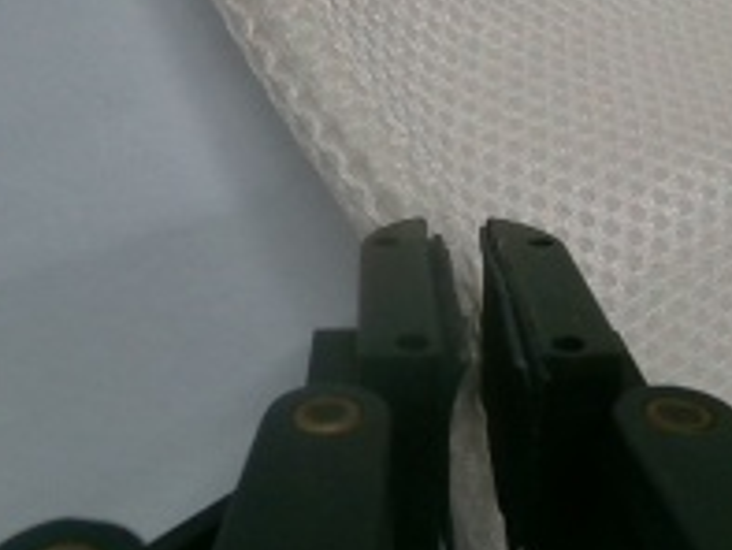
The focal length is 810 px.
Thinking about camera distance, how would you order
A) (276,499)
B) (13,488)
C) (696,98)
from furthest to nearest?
(696,98) > (13,488) > (276,499)

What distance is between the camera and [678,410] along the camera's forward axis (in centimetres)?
6.9

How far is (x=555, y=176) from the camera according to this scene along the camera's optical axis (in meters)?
0.14

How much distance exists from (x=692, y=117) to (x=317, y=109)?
3.56 inches

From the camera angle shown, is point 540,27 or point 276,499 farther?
point 540,27

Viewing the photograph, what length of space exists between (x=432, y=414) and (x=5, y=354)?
0.08 metres

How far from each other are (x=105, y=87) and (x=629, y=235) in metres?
0.10

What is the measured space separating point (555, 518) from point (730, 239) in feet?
0.32

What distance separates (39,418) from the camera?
12.4 centimetres

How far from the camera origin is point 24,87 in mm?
135

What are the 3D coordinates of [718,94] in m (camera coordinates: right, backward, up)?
(0.075, -0.168, 0.038)

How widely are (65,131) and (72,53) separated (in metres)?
0.01

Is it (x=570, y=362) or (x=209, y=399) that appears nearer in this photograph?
(x=570, y=362)

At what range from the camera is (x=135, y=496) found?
12.4cm

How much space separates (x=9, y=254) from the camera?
12.9 cm

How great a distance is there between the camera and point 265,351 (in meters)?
0.14

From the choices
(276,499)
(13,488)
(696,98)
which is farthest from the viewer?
(696,98)

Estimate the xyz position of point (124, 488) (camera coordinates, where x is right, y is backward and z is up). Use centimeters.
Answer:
(-3.7, -12.4, -3.2)

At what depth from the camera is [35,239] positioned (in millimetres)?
130

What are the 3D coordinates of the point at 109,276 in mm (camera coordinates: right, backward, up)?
(-42, -132, 0)

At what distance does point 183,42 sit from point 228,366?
5.8 cm

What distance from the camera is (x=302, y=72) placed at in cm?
11.4

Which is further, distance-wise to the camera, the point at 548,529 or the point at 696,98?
the point at 696,98
